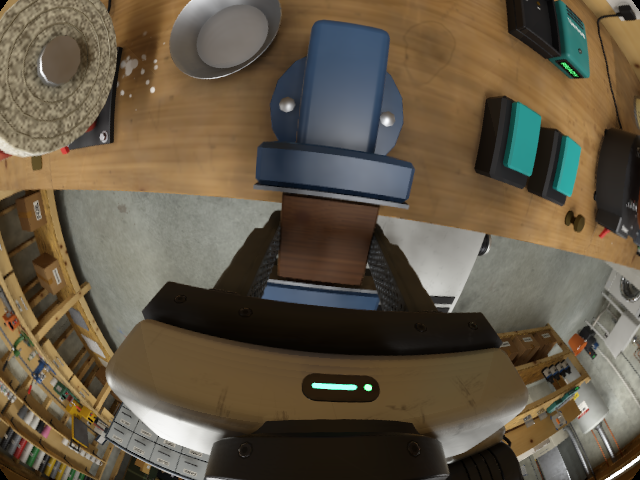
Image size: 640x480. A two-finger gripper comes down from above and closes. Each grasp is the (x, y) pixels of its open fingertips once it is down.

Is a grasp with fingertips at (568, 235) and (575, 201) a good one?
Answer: Yes

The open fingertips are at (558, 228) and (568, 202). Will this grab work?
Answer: No

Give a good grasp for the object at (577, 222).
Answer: [[566, 231], [575, 206]]

